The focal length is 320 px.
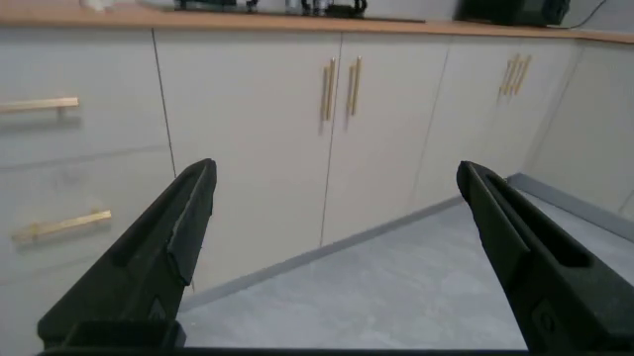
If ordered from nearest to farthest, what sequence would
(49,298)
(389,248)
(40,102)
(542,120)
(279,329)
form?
1. (40,102)
2. (49,298)
3. (279,329)
4. (389,248)
5. (542,120)

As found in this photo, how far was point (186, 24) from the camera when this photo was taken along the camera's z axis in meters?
0.571

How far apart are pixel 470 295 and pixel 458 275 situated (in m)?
0.084

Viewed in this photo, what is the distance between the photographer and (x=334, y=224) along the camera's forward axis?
3.847ft

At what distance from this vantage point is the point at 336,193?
1085 millimetres

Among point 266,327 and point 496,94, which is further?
point 496,94

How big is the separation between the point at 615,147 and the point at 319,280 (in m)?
1.442

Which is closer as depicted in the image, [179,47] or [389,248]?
[179,47]

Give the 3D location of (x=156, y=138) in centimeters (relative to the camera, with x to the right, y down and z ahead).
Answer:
(-32.5, -7.8, 65.9)

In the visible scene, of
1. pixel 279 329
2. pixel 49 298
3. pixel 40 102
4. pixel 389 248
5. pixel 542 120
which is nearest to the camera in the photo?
pixel 40 102

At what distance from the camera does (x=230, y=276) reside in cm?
98.3

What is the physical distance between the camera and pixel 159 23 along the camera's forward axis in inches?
21.77

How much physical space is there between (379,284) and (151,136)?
83.6 cm

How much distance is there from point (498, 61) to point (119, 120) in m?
1.277

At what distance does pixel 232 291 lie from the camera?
1.020 m

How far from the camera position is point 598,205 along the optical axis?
1506 millimetres

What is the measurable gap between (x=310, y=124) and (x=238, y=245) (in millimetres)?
409

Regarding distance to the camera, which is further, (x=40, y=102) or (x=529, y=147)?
(x=529, y=147)

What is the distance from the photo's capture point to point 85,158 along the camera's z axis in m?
0.598

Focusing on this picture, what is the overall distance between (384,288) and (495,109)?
921 mm

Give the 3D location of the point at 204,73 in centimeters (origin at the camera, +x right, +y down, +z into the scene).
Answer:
(-22.2, -20.9, 64.9)

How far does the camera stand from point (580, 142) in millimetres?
1521

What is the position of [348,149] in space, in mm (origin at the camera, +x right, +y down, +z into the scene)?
(104, -85, 1012)
